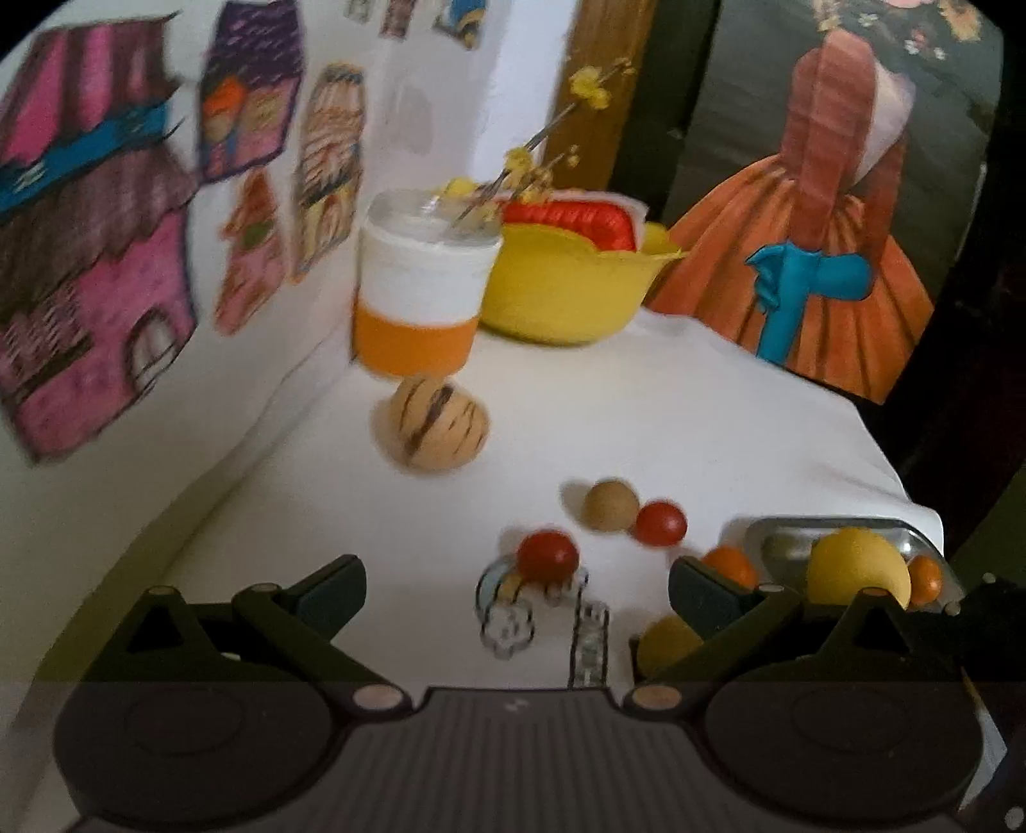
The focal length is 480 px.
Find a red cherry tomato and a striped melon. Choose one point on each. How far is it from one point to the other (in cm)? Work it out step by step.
Red cherry tomato: at (547, 556), depth ≈ 18.6 cm
Striped melon: at (440, 423), depth ≈ 20.6 cm
Offset in the image plane ≈ 7.0 cm
Depth offset = 20.6 - 18.6 = 2.0 cm
Distance = sqrt(offset in the image plane^2 + depth offset^2) = sqrt(7.0^2 + 2.0^2) = 7.3 cm
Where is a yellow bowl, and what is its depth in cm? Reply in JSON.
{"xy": [571, 289], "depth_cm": 31.8}
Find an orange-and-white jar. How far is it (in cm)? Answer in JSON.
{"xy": [420, 289], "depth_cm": 24.9}
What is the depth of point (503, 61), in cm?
37.7
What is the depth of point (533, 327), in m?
0.351
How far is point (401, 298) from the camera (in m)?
0.252
